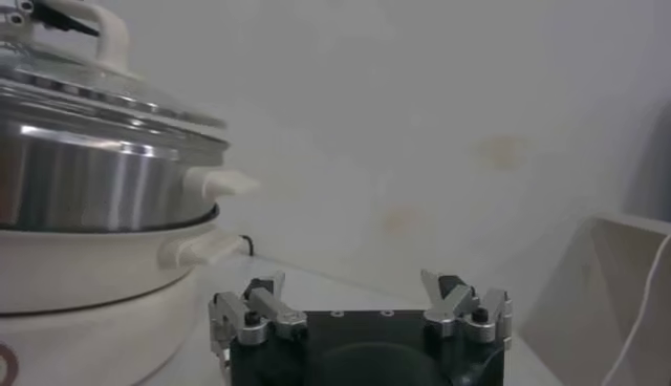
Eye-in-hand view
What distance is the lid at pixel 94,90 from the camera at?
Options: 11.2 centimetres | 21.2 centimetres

21.2 centimetres

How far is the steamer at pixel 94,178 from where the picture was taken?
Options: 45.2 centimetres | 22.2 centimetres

22.2 centimetres

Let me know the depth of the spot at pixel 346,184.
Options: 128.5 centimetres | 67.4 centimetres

67.4 centimetres

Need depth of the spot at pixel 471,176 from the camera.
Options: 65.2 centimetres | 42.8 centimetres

65.2 centimetres

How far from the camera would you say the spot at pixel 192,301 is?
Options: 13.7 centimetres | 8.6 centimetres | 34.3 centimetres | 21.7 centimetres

34.3 centimetres

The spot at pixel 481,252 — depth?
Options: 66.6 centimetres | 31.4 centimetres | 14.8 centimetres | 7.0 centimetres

66.6 centimetres

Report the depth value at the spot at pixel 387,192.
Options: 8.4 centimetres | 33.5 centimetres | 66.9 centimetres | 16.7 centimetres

66.9 centimetres

